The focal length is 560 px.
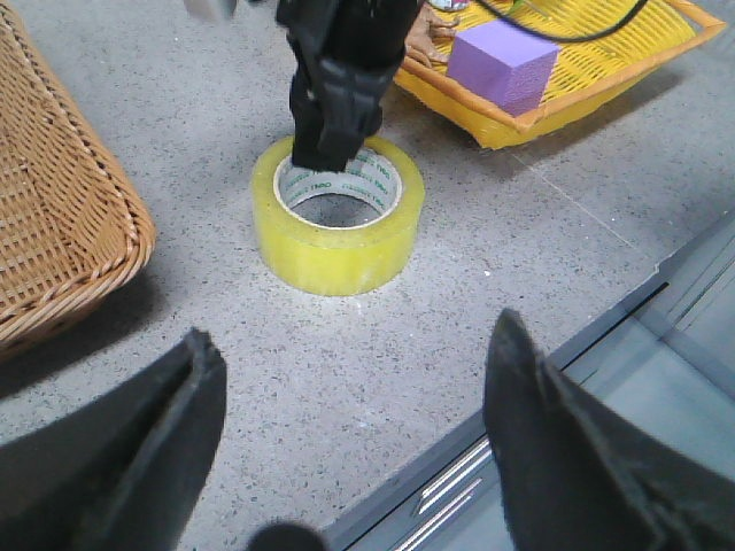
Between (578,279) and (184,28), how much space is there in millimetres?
431

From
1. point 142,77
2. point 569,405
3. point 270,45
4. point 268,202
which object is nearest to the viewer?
point 569,405

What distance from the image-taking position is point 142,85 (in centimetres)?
48.6

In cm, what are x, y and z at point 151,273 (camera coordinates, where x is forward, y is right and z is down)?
(35.8, -13.8, 1.5)

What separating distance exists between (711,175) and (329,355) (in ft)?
1.177

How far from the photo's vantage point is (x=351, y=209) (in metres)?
0.413

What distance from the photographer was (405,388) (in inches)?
12.67

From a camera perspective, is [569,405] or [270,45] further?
[270,45]

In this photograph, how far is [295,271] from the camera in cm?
34.9

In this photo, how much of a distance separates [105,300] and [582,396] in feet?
1.045

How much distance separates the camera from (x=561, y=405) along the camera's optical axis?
0.087m

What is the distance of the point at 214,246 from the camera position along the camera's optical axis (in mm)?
378

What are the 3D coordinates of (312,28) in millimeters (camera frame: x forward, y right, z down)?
(286, -28, -112)

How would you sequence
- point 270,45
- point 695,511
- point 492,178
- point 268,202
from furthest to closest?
point 270,45, point 492,178, point 268,202, point 695,511

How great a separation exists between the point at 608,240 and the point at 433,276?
0.137 meters

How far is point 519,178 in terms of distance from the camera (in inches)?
17.57

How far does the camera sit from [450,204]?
0.422 meters

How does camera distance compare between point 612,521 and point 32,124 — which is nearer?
point 612,521

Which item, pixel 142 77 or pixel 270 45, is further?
pixel 270 45

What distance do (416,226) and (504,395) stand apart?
0.259 metres

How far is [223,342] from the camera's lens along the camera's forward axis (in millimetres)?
332

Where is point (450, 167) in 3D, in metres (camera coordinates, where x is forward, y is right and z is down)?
(0.449, 0.066, -0.066)

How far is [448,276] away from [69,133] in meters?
0.251
